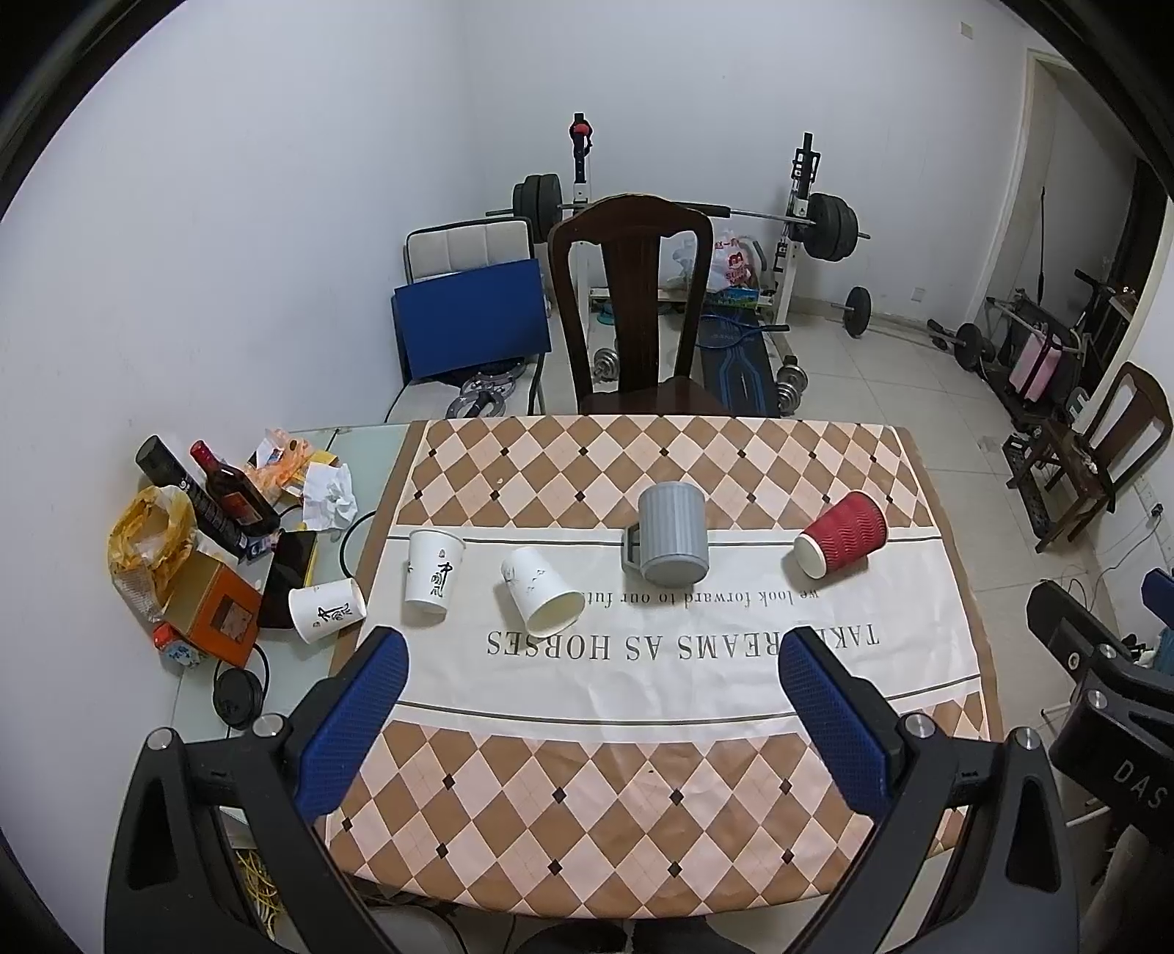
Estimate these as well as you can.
To reach the red ribbed paper cup near 840,533 starting at the dark wooden chair near 635,308, which would be the wrong way to move in the image, left or right?
Left

If a fog effect that thickens with distance were added to this image, which of the grey ribbed mug near 671,533 or the dark wooden chair near 635,308 would stay more clearly visible?
The grey ribbed mug

If the red ribbed paper cup near 840,533 were shoved straight toward the white paper cup near 538,591, which way would it slide in the camera's view, right or left?
Left

